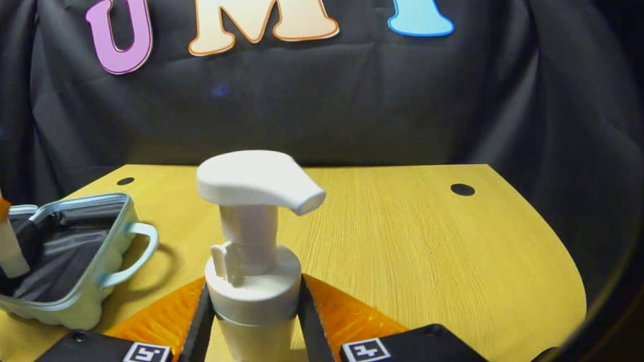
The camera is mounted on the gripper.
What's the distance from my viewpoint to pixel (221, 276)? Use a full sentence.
Pixel (221, 276) has a depth from the camera of 10.1 cm.
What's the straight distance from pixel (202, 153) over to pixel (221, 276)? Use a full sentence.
From pixel (202, 153) to pixel (221, 276) it is 68.0 cm.
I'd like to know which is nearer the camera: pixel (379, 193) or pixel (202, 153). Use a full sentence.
Comparing how far pixel (379, 193) and pixel (202, 153) are from the camera, the nearer is pixel (379, 193).
